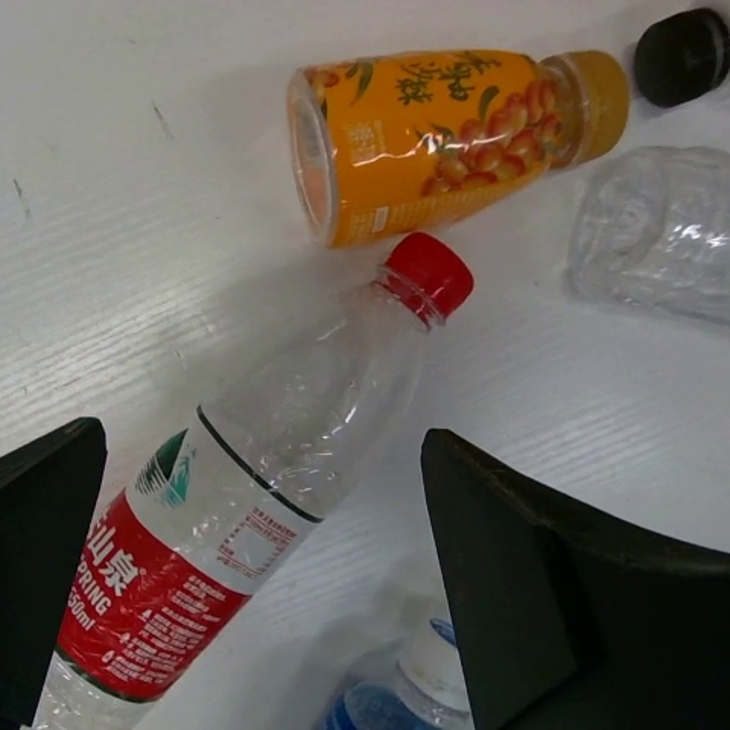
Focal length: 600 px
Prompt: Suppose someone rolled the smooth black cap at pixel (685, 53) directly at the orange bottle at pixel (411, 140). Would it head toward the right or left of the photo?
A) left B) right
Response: A) left

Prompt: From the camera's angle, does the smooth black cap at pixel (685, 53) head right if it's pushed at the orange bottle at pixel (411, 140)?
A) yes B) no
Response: B) no

